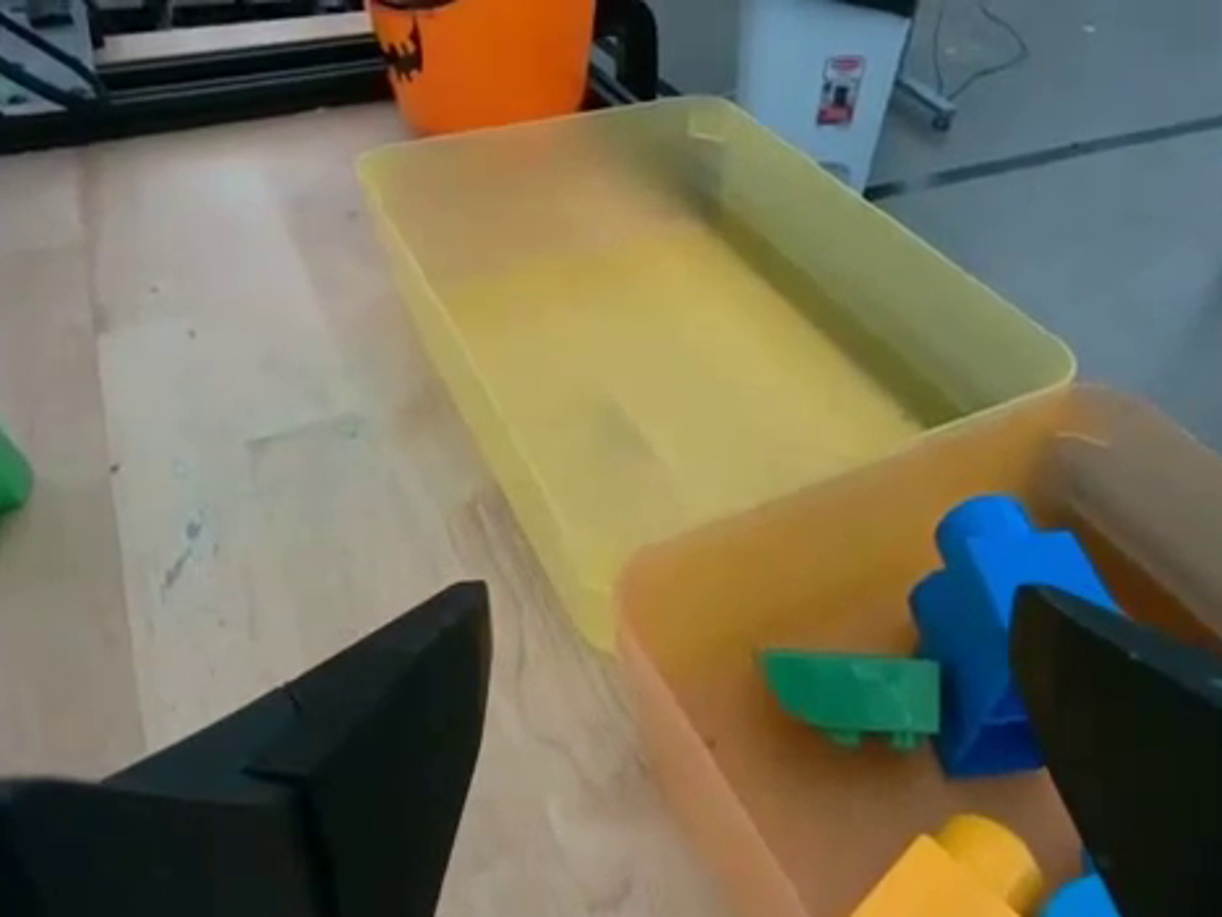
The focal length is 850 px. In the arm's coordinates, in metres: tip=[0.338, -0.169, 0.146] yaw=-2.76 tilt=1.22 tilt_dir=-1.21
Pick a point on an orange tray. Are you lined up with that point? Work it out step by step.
Orange tray: at (1197, 565)
Where the gripper would land if lowered vertically: below the picture
Gap right in the picture ≈ 0.156 m
Gap up in the picture ≈ 0.111 m
Picture right, in the arm's axes = (cos(yaw), sin(yaw)) = (cos(-2.76), sin(-2.76)) = (-0.928, -0.372)
Picture up, in the arm's axes = (-sin(yaw), cos(yaw)) = (0.372, -0.928)
Move = gap right × picture right + gap up × picture up = 0.156 × (-0.928, -0.372) + 0.111 × (0.372, -0.928) = (-0.103, -0.161) m
Goal = tip + move = (0.338, -0.169) + (-0.103, -0.161) = (0.235, -0.330) m
Distance to move = √((-0.103)² + (-0.161)²) = 0.191 m
Lined up (within 0.02 m)? 0.191 ≥ 0.02, so no
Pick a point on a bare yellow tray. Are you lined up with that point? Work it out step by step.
Bare yellow tray: at (701, 340)
Where the gripper would land if lowered vertically: below the picture
Gap right in the picture ≈ 0.005 m
Gap up in the picture ≈ 0.264 m
Picture right, in the arm's axes = (cos(yaw), sin(yaw)) = (cos(-2.76), sin(-2.76)) = (-0.928, -0.372)
Picture up, in the arm's axes = (-sin(yaw), cos(yaw)) = (0.372, -0.928)
Move = gap right × picture right + gap up × picture up = 0.005 × (-0.928, -0.372) + 0.264 × (0.372, -0.928) = (0.094, -0.247) m
Goal = tip + move = (0.338, -0.169) + (0.094, -0.247) = (0.432, -0.416) m
Distance to move = √(0.094² + (-0.247)²) = 0.264 m
Lined up (within 0.02 m)? 0.264 ≥ 0.02, so no
